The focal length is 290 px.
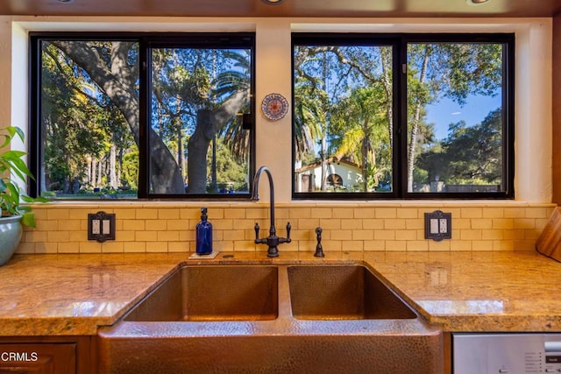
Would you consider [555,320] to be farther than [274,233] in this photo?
No

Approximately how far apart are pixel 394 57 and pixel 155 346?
5.75 feet

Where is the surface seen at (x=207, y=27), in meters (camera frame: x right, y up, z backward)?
(-0.40, 0.87, -1.60)

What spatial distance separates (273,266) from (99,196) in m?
1.07

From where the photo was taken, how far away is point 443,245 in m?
1.50

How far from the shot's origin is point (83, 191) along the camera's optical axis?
5.41ft

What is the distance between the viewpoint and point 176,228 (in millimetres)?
1491

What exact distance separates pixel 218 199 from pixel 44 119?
1.09 m

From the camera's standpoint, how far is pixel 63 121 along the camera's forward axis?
1.66 m

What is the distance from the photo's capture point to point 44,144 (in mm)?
1650

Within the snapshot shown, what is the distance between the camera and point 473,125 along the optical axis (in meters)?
1.66

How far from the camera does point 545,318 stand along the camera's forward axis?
0.77 m

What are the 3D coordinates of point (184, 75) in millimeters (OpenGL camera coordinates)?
(-547, 635, -1673)

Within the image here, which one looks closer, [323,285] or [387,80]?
[323,285]

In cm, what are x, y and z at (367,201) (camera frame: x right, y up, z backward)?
(46, -8, -154)

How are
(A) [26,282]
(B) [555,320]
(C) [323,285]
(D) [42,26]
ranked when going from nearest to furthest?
(B) [555,320], (A) [26,282], (C) [323,285], (D) [42,26]

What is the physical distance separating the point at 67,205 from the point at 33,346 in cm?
91

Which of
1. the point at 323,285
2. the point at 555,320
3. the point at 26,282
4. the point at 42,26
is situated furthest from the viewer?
the point at 42,26

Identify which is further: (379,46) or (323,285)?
(379,46)

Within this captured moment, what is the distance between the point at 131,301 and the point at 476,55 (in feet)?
6.74

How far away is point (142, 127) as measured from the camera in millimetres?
1637

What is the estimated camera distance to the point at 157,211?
149 centimetres

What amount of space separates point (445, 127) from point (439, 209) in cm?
49
